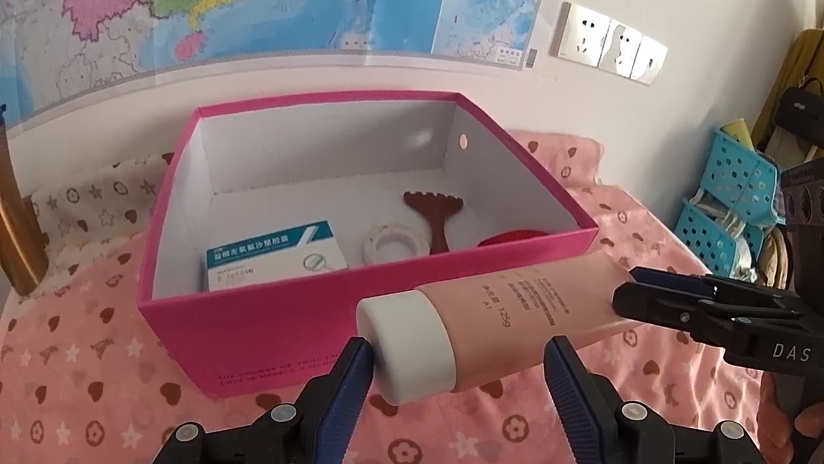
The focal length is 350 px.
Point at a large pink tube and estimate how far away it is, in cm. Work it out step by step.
Position in the image: (516, 308)
Opposite edges: (486, 274), (511, 374)
Apparent span = √((511 - 486)² + (374 - 274)²) = 103 px
Actual span ≈ 4.1 cm
Depth = focal length · actual span / apparent span = 350 · 4.1 / 103 = 13.9 cm
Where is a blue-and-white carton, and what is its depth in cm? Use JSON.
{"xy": [275, 253], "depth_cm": 26.3}
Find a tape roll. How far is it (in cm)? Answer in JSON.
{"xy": [396, 235], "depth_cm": 32.4}
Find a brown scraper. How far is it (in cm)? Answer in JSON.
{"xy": [436, 216], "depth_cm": 35.9}
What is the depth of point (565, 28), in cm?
39.3
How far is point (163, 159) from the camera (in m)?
0.272
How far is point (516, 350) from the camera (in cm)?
12.8
